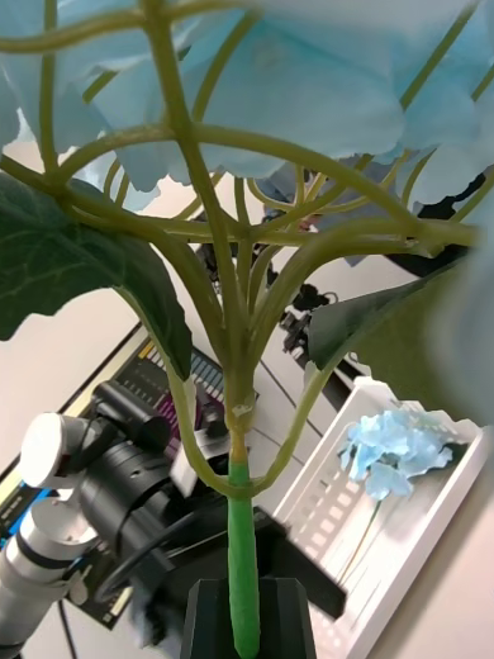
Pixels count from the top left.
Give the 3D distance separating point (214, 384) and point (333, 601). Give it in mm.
1944 mm
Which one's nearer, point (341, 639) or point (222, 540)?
point (222, 540)
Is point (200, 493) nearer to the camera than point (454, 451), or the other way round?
point (200, 493)
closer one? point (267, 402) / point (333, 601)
point (333, 601)
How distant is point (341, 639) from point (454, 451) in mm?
275 mm
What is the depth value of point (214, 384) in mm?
2254 mm
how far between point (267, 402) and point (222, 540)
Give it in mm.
2079 mm
